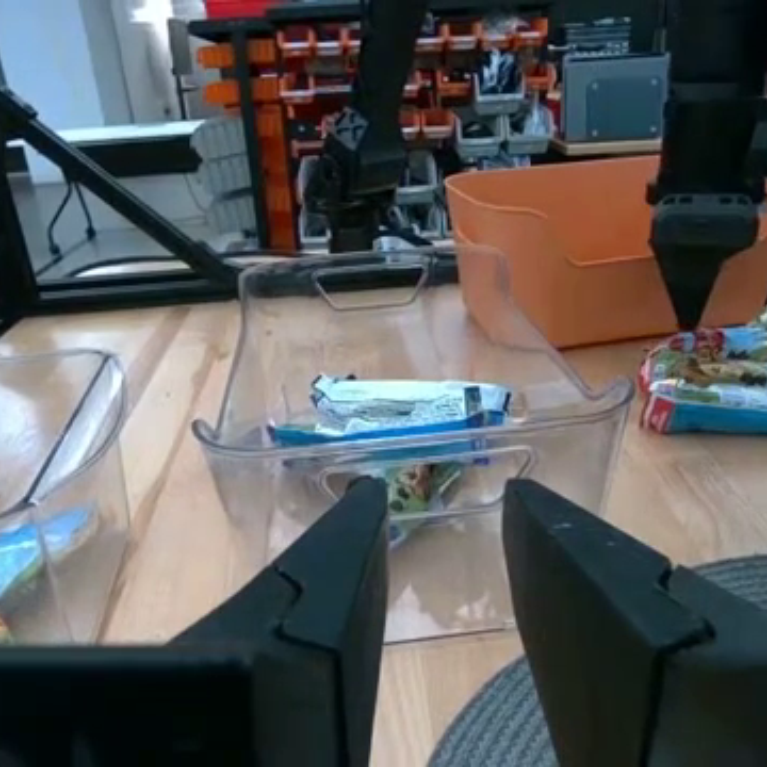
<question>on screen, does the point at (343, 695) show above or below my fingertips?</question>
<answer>In the photo, the point at (343, 695) is below the fingertips.</answer>
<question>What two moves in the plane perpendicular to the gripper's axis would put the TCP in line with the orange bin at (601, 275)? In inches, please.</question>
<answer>Move the gripper 5.9 inches to the right and 1.8 inches down.</answer>
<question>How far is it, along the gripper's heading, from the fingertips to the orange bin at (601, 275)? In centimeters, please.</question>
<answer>It's 40.6 centimeters.</answer>
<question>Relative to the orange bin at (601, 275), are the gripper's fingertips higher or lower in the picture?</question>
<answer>In the picture, the gripper's fingertips appear lower than the orange bin at (601, 275).</answer>
